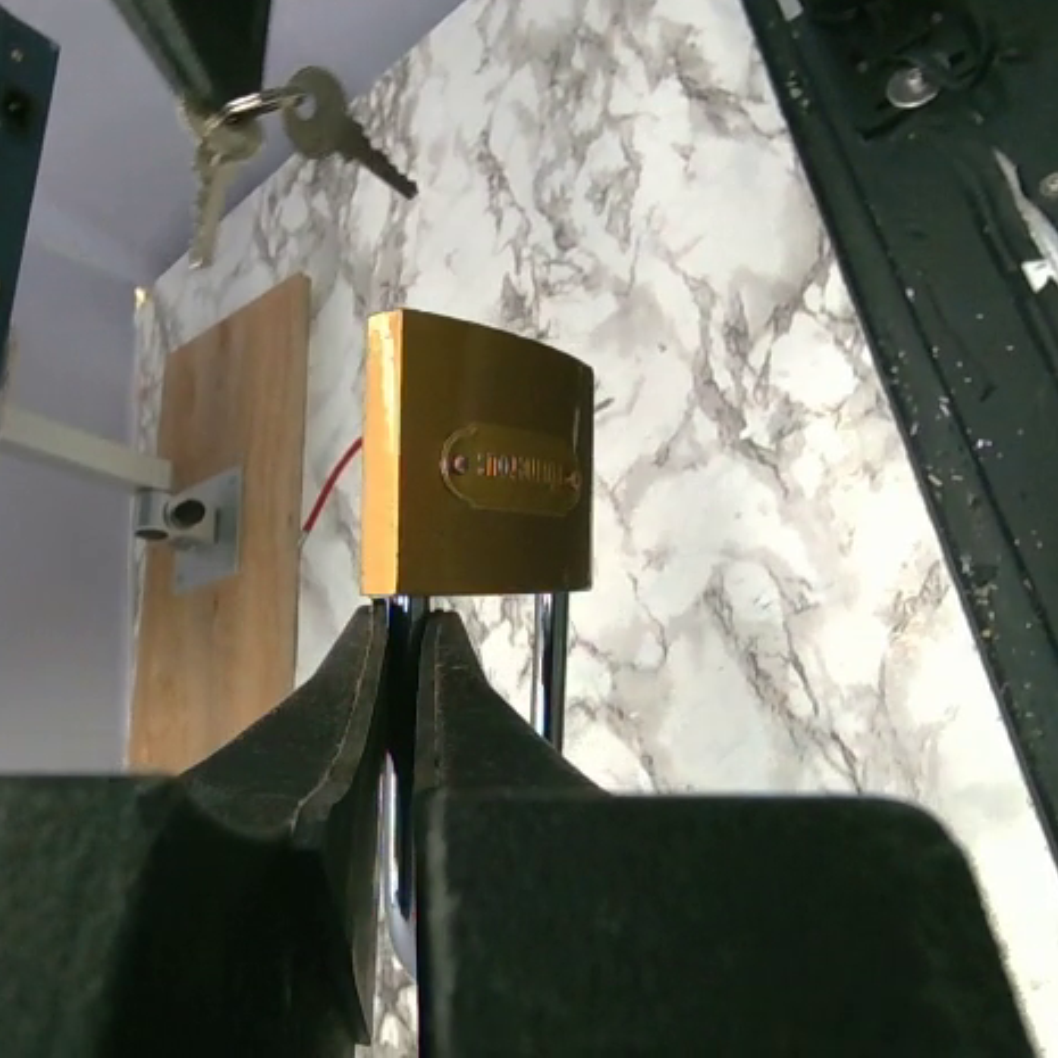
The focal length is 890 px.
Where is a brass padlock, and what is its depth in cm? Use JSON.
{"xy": [476, 410], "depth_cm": 14.7}
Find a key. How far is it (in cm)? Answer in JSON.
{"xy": [331, 130], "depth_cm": 20.3}
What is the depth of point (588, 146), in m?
0.619
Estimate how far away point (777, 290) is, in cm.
49.6
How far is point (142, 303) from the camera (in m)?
1.040
